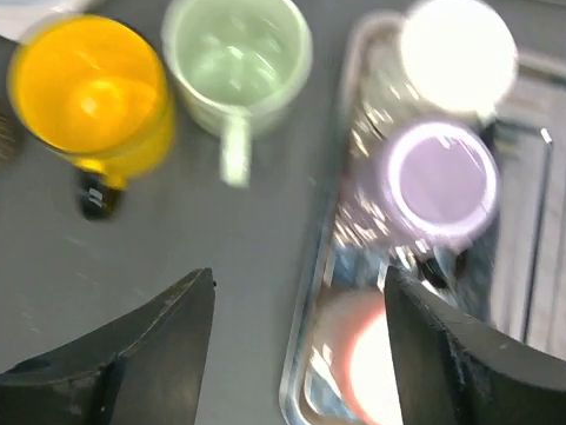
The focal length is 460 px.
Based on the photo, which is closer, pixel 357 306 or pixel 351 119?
pixel 357 306

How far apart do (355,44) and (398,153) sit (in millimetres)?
136

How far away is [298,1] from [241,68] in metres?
0.08

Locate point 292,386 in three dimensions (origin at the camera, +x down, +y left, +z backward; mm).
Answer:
(129, -7, -338)

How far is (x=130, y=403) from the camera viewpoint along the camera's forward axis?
0.08 m

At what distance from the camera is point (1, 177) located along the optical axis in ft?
1.12

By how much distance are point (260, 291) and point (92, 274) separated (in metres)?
0.12

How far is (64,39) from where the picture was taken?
0.28 meters

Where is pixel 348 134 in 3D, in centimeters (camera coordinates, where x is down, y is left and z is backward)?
(-6.3, -5.3, -37.1)

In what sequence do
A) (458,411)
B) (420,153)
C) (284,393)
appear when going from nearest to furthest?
(458,411)
(420,153)
(284,393)

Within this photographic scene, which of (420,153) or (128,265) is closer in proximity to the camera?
(420,153)

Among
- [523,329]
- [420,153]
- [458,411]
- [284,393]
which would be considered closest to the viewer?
[458,411]

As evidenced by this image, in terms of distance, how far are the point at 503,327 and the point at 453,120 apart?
18.7 centimetres

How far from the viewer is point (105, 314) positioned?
338mm

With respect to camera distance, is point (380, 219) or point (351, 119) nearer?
point (380, 219)

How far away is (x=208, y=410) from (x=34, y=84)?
9.84 inches

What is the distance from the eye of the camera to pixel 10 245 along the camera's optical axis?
336 mm

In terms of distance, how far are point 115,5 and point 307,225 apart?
9.09 inches

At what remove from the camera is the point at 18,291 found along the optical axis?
0.33 m

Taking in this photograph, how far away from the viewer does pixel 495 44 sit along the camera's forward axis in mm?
306

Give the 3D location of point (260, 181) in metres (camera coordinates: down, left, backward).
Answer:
(-0.024, 0.017, -0.363)

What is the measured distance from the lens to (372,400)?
26.3 centimetres

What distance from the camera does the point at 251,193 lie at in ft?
1.19
